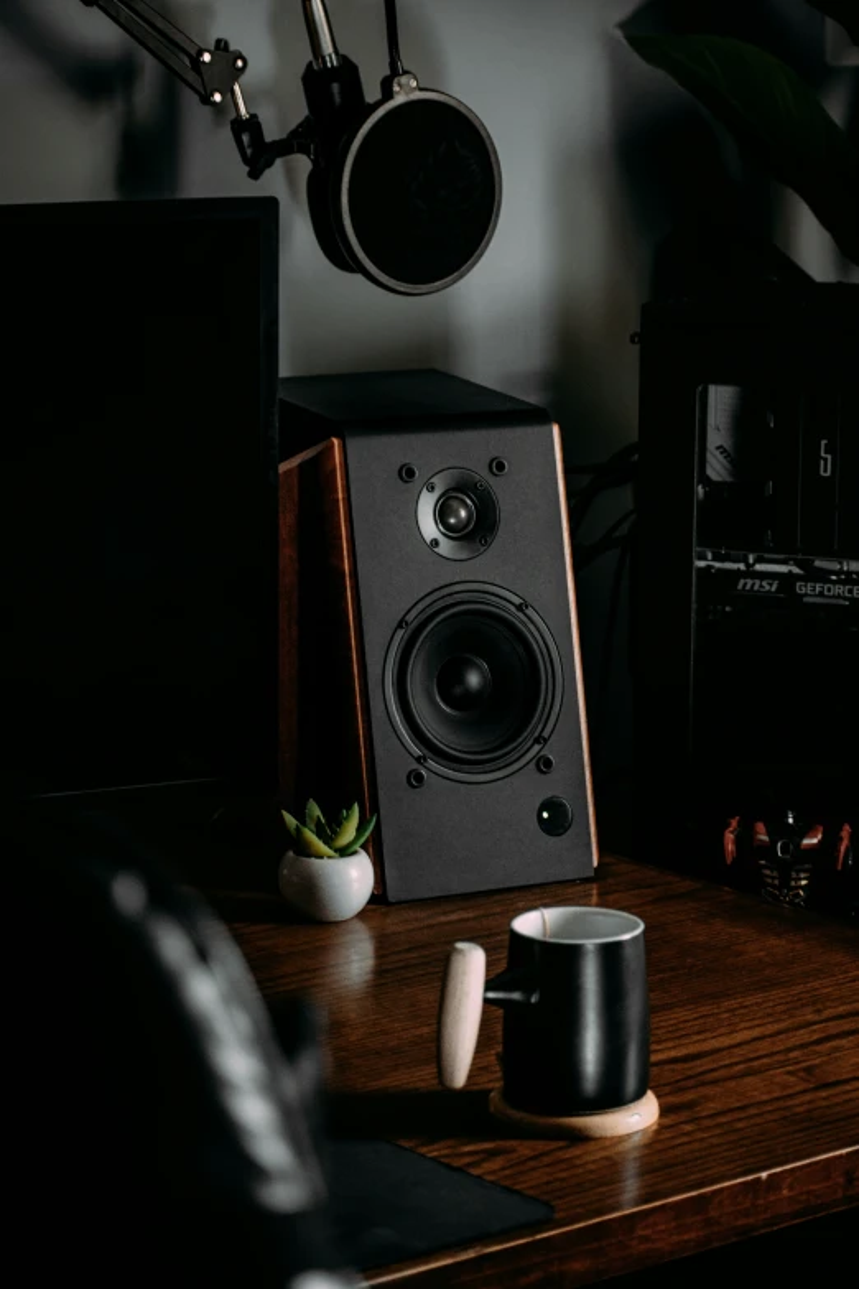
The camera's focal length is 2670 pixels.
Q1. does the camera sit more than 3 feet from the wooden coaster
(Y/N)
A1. Y

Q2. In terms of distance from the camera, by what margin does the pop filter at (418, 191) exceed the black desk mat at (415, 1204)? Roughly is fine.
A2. 2 feet

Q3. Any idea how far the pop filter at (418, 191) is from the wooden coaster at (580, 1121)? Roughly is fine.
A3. 3 feet

